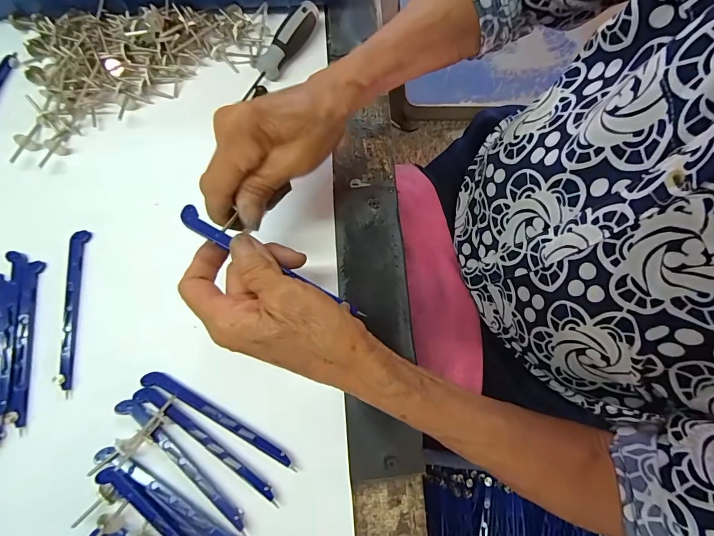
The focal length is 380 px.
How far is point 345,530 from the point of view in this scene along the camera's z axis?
251 millimetres

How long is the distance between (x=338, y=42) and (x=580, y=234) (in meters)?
0.276

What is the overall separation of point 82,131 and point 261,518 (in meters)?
0.349

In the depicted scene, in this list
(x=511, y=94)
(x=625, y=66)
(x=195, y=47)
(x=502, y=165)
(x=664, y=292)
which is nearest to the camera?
(x=664, y=292)

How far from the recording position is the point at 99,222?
1.018ft

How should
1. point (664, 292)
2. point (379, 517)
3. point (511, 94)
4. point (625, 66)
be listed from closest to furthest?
point (664, 292)
point (625, 66)
point (379, 517)
point (511, 94)

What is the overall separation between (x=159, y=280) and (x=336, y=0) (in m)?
0.305

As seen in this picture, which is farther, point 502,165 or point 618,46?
point 502,165

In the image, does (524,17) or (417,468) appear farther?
(524,17)

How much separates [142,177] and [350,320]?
245 millimetres

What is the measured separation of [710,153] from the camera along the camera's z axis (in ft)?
0.502

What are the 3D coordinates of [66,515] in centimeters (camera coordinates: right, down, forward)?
(-19.3, 16.5, 24.9)

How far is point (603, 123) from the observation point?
0.203 m

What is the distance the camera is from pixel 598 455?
21.7 cm

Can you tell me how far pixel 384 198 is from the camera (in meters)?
0.305

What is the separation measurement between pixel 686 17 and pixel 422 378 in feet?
0.731

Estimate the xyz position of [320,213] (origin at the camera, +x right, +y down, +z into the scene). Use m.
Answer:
(-0.029, -0.044, 0.301)

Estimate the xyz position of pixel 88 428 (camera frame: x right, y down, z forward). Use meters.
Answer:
(-0.189, 0.113, 0.264)

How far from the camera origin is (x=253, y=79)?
34.8 centimetres

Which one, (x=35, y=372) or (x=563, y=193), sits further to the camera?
(x=35, y=372)

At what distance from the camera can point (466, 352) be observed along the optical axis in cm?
33.8

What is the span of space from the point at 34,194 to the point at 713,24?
44.9 centimetres

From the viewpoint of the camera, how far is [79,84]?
0.325 meters
